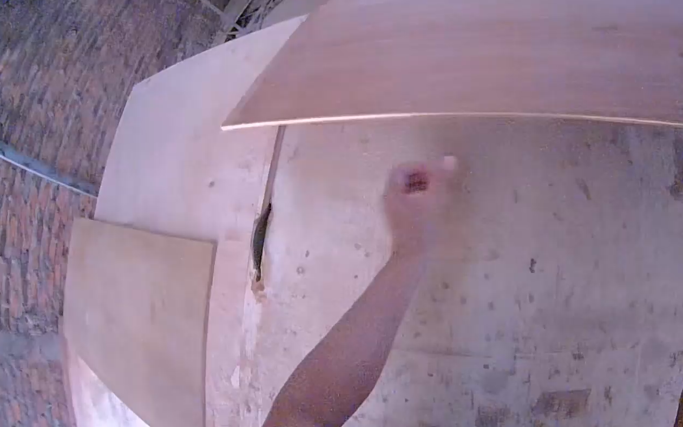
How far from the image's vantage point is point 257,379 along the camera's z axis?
0.626 meters

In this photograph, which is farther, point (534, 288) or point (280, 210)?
point (280, 210)

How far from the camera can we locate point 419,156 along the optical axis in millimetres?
582

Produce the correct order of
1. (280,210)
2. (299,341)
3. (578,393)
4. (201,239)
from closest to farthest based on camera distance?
(578,393), (299,341), (280,210), (201,239)

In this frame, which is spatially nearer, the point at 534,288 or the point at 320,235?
the point at 534,288

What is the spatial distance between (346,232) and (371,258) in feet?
0.227

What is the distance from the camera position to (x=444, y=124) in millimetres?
561

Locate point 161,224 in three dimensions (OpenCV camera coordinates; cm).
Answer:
(-52.7, 3.9, 87.1)

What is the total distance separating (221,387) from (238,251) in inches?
12.66

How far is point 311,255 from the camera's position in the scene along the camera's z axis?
2.086 feet

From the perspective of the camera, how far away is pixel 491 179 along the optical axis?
51.5 centimetres

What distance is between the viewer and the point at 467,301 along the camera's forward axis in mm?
486

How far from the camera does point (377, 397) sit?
0.513 metres

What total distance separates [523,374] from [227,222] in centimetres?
66.9

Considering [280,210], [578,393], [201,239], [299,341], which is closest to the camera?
[578,393]

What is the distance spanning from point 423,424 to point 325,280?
0.315m

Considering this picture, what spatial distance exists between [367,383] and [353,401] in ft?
0.094

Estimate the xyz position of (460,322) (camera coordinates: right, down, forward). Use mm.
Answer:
(184, 175, 485)

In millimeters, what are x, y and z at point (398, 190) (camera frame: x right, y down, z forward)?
(71, -28, 416)

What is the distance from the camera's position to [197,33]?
2.293 meters

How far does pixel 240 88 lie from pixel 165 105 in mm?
416

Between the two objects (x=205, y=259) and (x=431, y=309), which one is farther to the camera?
(x=205, y=259)

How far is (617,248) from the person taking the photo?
1.272 ft
